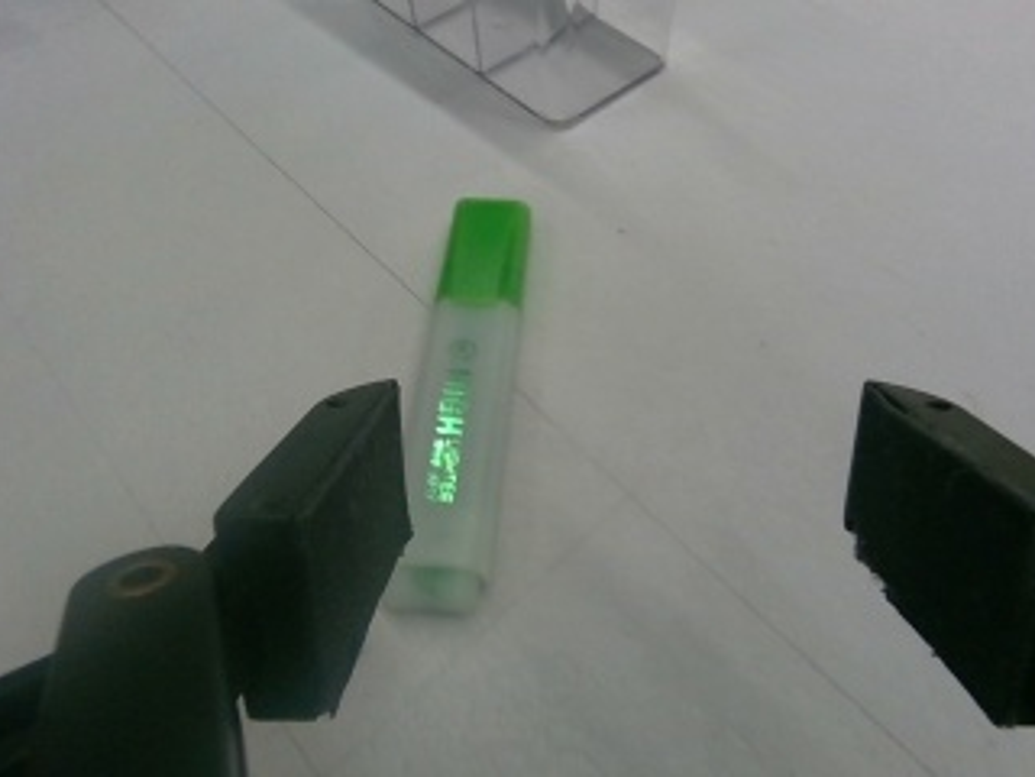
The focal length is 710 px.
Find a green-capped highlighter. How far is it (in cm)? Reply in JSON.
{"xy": [454, 445], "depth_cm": 16.9}
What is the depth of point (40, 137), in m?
0.251
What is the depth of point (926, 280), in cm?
21.3
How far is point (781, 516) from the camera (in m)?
0.176
